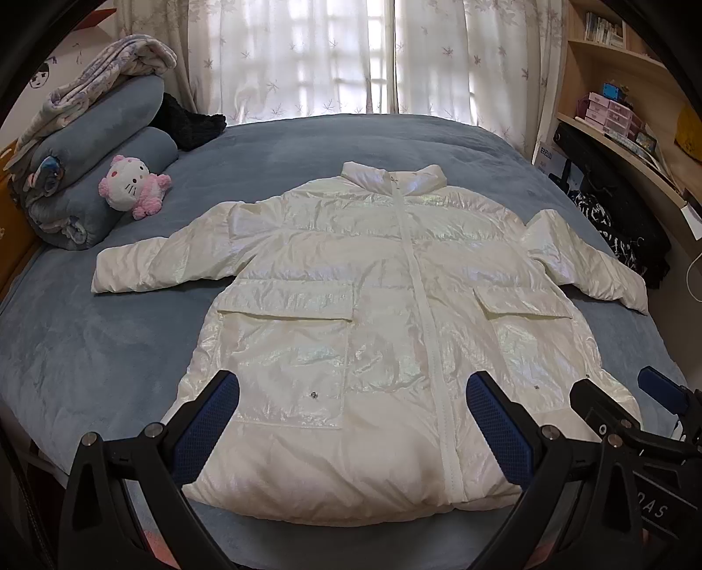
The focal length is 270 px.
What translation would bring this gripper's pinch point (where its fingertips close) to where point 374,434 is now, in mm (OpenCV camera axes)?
(22, 81, 75)

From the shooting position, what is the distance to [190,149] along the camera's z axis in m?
0.886

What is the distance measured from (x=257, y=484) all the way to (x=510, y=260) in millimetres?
454

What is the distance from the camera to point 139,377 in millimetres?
275

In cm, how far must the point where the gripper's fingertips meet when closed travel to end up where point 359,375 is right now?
13.5

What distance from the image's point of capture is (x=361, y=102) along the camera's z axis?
1097mm

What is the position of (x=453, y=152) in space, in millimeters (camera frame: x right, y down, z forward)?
(349, -475, 761)

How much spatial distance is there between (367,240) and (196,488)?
38.7 cm

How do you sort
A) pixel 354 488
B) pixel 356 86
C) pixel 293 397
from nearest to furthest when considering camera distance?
pixel 354 488, pixel 293 397, pixel 356 86

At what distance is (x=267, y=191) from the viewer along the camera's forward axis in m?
0.580

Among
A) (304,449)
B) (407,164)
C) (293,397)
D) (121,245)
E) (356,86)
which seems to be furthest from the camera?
(356,86)

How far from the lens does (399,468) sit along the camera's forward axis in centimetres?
17.4

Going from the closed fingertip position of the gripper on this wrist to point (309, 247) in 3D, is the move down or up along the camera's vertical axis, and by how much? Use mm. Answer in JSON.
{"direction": "up", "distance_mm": 107}

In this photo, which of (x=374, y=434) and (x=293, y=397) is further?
(x=293, y=397)

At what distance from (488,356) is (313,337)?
0.198m

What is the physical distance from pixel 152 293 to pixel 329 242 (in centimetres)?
31.5

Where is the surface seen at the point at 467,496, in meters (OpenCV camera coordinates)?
(0.096, 0.160, 0.158)

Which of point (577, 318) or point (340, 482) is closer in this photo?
point (340, 482)

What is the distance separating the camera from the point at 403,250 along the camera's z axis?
40.1 centimetres

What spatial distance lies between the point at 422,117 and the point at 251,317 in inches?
48.48

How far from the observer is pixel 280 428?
210 mm

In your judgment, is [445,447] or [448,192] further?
[448,192]

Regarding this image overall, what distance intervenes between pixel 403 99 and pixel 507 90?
543 millimetres

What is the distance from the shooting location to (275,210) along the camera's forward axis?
466 millimetres

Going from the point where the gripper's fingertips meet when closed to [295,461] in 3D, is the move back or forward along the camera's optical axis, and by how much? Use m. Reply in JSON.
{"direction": "forward", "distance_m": 0.047}

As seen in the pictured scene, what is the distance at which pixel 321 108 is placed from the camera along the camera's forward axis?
1.117m

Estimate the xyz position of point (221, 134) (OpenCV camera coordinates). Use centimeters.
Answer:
(-57.2, -72.8, 96.8)
